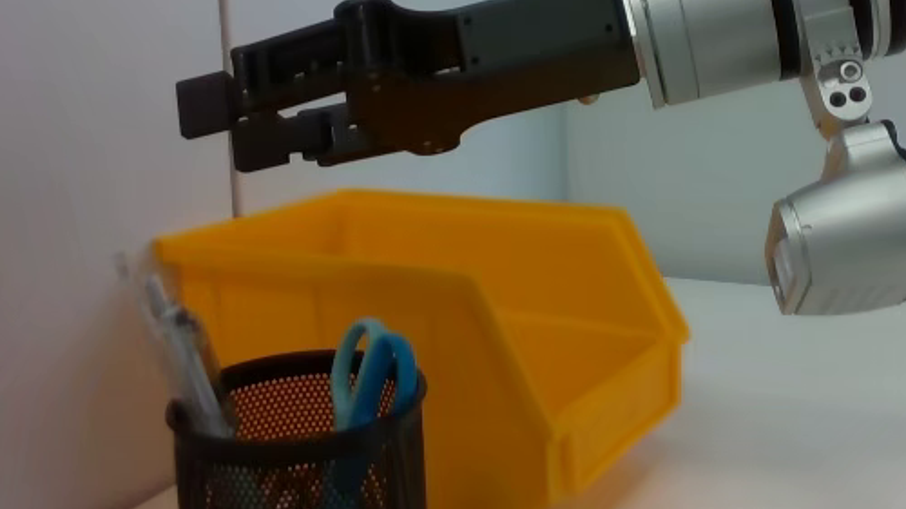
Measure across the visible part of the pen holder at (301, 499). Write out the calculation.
True size ~ 7.5 cm
Edges: (175, 467), (422, 462)
Apparent size = sqrt((422 - 175)**2 + (467 - 462)**2) = 247 px
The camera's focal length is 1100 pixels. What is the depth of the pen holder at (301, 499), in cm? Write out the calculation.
Distance from the camera = focal length * true size / apparent size = 1100 * 7.5 / 247 = 33.4 cm
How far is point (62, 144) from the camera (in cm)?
48.0
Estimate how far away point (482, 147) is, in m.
0.81
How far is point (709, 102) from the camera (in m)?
0.88
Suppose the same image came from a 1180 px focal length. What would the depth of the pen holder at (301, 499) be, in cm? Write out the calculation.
Distance from the camera = focal length * true size / apparent size = 1180 * 7.5 / 247 = 35.8 cm
